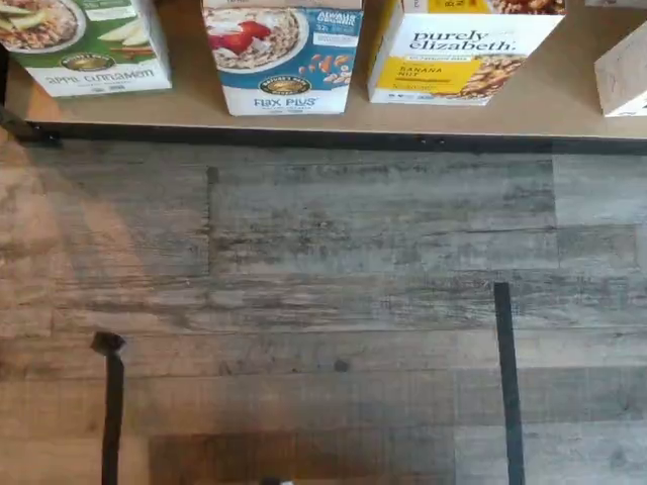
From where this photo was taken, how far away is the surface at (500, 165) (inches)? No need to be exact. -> Around 30 inches.
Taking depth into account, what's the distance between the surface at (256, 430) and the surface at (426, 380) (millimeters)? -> Around 206 millimeters.
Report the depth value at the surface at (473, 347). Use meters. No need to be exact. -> Around 0.72 meters.
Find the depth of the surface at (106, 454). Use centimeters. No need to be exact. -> Around 69 centimeters.
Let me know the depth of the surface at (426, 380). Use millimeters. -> Around 718 millimeters.
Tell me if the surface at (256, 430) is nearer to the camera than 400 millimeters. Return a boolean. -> False
